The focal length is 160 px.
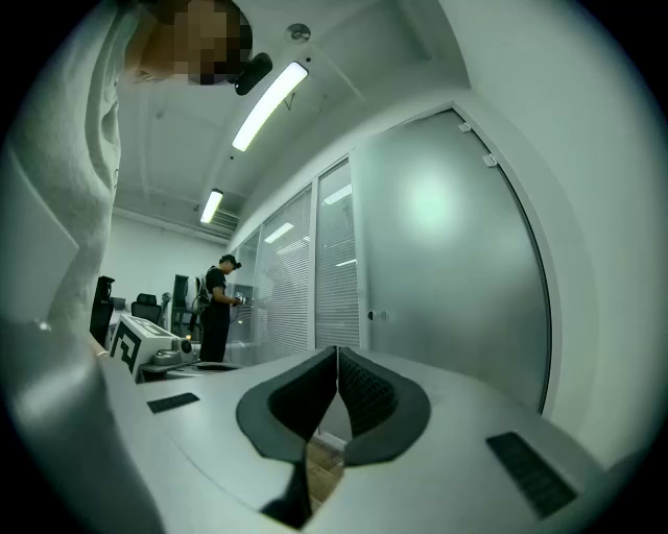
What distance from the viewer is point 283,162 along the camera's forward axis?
2255mm

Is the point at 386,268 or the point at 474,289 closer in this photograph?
the point at 474,289

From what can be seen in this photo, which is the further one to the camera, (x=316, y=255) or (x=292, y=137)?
(x=292, y=137)

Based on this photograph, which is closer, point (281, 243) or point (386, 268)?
point (386, 268)

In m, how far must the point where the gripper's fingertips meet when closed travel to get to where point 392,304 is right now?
0.712

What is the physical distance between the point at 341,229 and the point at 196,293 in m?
2.117

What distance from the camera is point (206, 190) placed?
275.6 centimetres

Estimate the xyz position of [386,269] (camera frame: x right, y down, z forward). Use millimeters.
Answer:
(266, 12, 802)

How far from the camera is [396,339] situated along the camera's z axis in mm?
697

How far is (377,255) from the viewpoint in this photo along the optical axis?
0.853m

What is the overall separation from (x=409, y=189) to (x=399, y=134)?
53.2cm

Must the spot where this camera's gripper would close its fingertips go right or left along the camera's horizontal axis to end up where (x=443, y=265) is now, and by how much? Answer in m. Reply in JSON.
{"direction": "right", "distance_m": 0.486}

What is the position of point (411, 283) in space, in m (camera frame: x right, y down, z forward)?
(0.360, 0.075, 0.704)

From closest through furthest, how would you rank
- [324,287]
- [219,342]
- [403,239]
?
[403,239], [324,287], [219,342]

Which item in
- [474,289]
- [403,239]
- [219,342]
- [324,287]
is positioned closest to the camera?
[474,289]

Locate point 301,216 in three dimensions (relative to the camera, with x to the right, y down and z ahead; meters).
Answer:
(-0.345, -0.507, 1.502)

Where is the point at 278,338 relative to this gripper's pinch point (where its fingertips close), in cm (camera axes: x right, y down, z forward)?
(-54.4, 62.6, 127.3)

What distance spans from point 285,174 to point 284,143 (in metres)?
0.787

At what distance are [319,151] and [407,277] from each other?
167.0cm

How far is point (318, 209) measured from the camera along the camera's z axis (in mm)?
1320

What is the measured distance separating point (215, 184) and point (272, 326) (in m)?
3.405

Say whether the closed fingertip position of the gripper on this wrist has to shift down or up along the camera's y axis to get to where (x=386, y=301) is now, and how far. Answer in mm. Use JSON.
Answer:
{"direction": "down", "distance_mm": 123}

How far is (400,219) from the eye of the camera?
2.625 ft

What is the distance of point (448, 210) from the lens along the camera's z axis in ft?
2.107

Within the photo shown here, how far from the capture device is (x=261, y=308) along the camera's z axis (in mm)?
1711

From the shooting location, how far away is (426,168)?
0.740 metres

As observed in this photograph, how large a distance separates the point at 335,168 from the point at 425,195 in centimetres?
90.8
